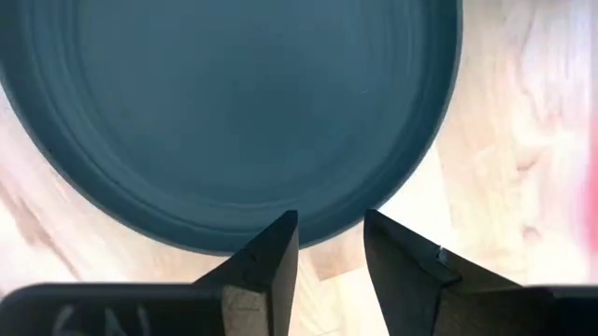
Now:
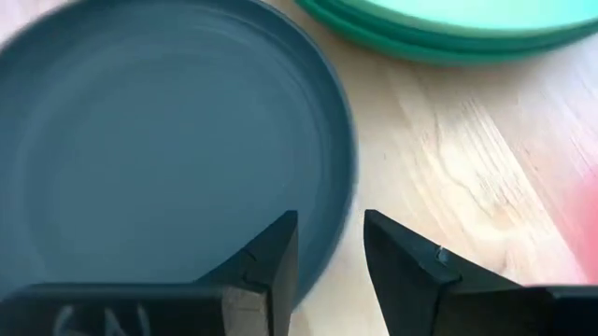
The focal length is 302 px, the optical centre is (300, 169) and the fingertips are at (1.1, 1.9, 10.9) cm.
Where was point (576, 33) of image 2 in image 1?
out of view
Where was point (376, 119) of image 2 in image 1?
[471, 16]
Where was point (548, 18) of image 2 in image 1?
out of view
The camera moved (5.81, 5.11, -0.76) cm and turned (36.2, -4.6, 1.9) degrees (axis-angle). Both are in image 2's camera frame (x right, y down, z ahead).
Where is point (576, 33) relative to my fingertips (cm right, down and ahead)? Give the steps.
In image 1: out of view, so can't triangulate
Depth by eye: about 13.5 cm
Right of the camera: about 12.5 cm
Down from the camera: about -6.2 cm
From the fingertips = (right, down, depth) - fingertips = (12.5, -6.2, 13.5) - (1.1, 1.9, 10.9) = (11.4, -8.1, 2.6) cm
Between the fingers? no
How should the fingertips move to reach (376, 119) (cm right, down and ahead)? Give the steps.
In image 1: (471, 16)
Lens distortion: small
With the camera's turn undone = (471, 16) rotated by (-36.2, 4.6, -1.9) degrees = (483, 211)
Disparity in x = 483 - 376 = 107 px
Pixels from centre = 483 - 300 = 183 px
Depth = (focal length * move right - pixels from centre * move ahead) / disparity = (302 * 5.81 - 183 * (-0.76)) / 107 = (1754.62 - (-139.08)) / 107 = 1893.7 / 107 = 17.7 cm
Right of the camera = (x - centre x) * depth / focal length = (376 - 300) * 17.7 / 302 = 4.5 cm
Down from the camera = (y - centre y) * depth / focal length = (119 - 169) * 17.7 / 302 = -2.9 cm
From the fingertips = (right, down, depth) - fingertips = (4.5, -2.9, 17.7) - (1.1, 1.9, 10.9) = (3.4, -4.8, 6.8) cm
Between the fingers? no
